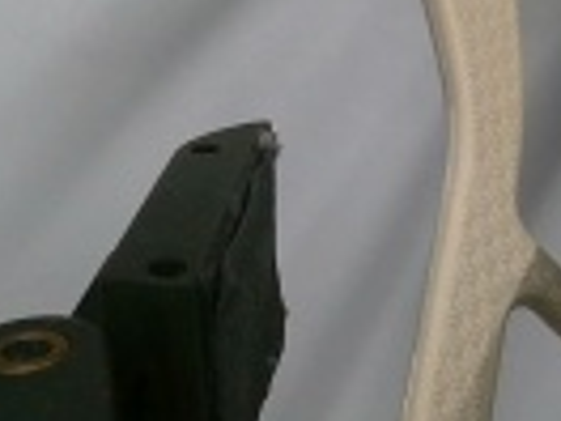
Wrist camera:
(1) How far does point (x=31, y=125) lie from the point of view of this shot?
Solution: 19.1 centimetres
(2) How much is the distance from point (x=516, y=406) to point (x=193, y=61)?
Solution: 10.0 centimetres
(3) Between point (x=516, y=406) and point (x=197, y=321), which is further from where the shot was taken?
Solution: Point (x=516, y=406)
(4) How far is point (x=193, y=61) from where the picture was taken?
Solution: 20.4 centimetres
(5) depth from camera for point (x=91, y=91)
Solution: 19.7 centimetres
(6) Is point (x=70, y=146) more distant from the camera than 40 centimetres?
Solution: No
